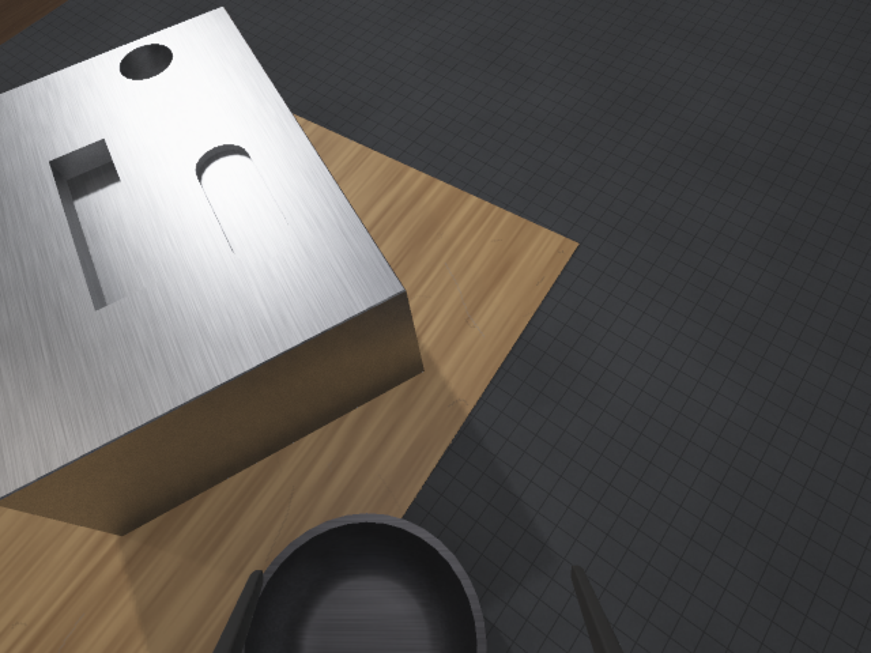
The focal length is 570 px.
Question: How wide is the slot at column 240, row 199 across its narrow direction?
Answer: 0.8 inches

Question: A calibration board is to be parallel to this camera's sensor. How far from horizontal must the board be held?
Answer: 28°

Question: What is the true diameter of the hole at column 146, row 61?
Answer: 0.9 inches

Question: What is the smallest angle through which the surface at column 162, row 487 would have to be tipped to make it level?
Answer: 90°

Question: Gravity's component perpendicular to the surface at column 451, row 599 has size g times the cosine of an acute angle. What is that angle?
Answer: 47°

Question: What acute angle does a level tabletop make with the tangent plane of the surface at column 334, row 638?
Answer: 0°

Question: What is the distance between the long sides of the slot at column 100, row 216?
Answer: 0.9 inches

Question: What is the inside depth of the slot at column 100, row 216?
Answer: 0.4 inches

